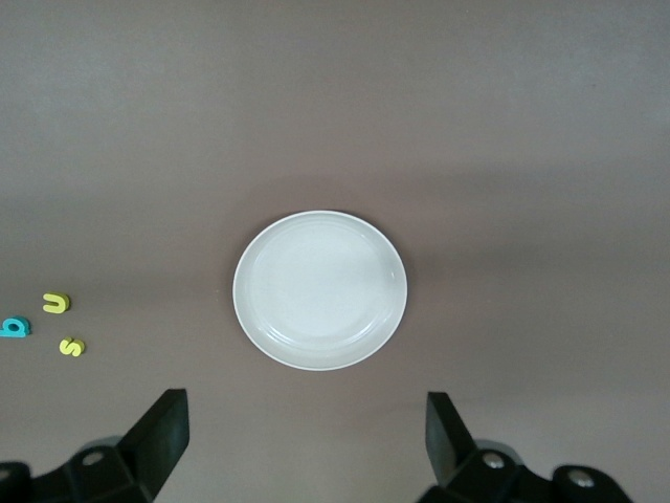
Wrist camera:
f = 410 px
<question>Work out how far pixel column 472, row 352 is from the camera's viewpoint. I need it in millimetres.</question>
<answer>~524 mm</answer>
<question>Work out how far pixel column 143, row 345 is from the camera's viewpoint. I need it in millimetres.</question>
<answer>~497 mm</answer>
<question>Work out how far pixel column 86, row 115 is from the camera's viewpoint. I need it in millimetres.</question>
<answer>~411 mm</answer>
